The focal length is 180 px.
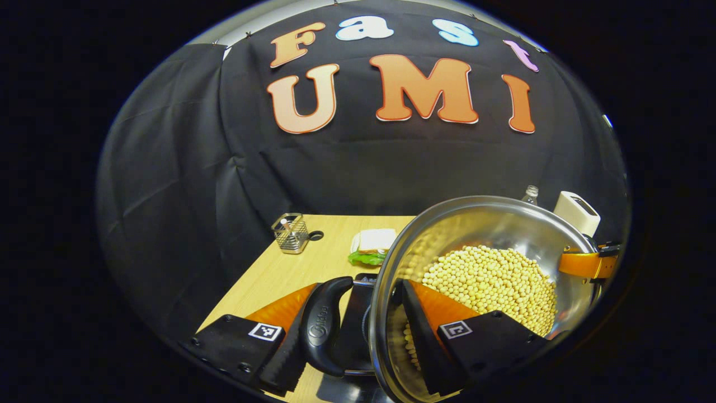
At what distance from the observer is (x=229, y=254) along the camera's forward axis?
0.65 m

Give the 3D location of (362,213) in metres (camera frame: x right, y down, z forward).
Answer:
(0.021, 0.047, 0.786)

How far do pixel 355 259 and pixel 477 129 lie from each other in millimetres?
657

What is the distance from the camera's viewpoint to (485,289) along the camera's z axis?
12.6 cm

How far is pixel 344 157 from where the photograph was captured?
0.67 metres

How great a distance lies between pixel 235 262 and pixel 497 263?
0.95 m

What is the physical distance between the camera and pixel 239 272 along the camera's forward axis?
0.68 metres

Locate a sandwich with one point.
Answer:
(373,245)

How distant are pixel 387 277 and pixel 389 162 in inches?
23.25

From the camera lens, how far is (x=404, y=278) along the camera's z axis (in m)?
0.14

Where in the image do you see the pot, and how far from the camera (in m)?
(481,224), 0.171 m

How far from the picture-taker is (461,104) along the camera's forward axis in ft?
1.55

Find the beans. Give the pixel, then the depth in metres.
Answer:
(492, 280), 0.133 metres

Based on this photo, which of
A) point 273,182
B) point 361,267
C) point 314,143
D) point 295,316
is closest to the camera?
point 295,316

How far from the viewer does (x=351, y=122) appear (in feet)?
1.95

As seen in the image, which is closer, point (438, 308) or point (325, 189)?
point (438, 308)

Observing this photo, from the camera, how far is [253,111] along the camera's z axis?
0.63 meters

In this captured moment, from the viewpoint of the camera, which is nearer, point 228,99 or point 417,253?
point 417,253

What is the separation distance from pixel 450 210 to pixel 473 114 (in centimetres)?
59.9

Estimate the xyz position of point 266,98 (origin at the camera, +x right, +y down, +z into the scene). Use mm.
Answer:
(-404, -534, 585)
